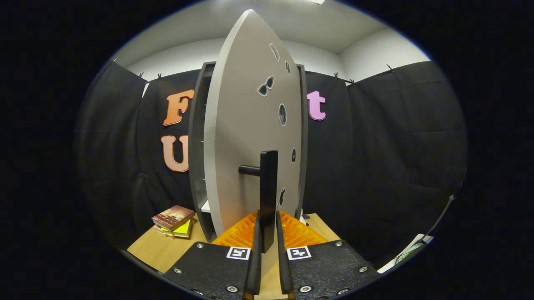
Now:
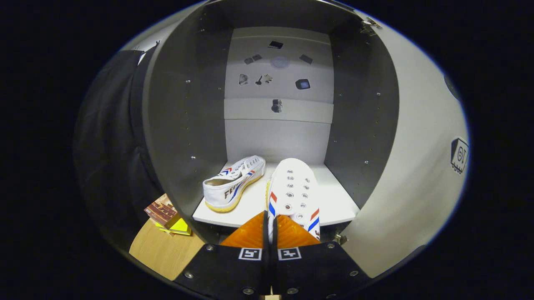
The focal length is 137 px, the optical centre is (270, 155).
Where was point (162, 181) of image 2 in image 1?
[194, 182]
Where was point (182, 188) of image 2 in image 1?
[199, 189]
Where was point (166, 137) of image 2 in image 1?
[197, 163]
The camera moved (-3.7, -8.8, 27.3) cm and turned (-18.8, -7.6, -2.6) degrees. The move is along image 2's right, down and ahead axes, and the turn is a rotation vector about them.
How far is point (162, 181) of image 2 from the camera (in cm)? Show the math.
Same point in image 1: (194, 182)
Lens distortion: too large to triangulate
Depth ≈ 14.9 cm
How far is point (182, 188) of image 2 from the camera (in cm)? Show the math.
Same point in image 1: (199, 189)
Lens distortion: too large to triangulate
Depth ≈ 19.7 cm
